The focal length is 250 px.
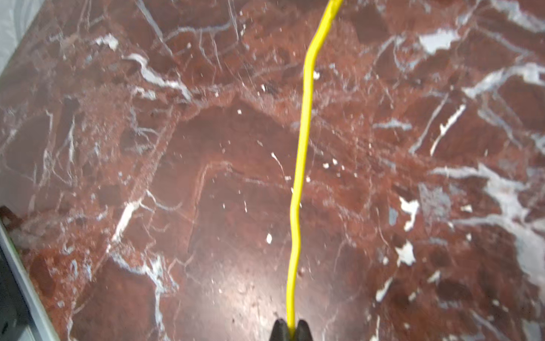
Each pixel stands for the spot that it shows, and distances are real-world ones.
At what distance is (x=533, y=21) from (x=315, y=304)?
194 mm

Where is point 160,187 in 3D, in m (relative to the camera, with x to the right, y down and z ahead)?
(-0.095, 0.014, 0.223)

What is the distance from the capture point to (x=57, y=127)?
31.7cm

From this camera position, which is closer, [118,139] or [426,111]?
[426,111]

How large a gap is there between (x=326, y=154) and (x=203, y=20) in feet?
0.61

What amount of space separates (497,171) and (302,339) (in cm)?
12.9

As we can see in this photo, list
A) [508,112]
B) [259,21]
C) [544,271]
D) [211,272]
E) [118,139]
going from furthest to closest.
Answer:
[118,139] → [259,21] → [211,272] → [508,112] → [544,271]

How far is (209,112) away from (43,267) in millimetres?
225

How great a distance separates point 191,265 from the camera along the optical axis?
0.19m

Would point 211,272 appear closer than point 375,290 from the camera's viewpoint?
No

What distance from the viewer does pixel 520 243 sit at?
4.47 inches

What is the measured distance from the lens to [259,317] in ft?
0.51

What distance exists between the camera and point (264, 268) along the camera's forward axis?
0.539 feet

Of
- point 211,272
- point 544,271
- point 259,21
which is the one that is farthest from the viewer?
point 259,21

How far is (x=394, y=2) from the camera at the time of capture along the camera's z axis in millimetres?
177

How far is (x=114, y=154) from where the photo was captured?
260 millimetres

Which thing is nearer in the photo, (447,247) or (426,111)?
(447,247)

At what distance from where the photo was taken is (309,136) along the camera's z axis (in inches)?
6.93

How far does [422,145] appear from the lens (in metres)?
0.14

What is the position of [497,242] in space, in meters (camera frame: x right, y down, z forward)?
(0.112, 0.033, 0.117)

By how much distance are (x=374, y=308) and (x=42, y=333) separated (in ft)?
0.96

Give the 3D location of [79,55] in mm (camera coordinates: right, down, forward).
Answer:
(-238, -133, 339)

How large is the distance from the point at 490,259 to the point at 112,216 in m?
0.28
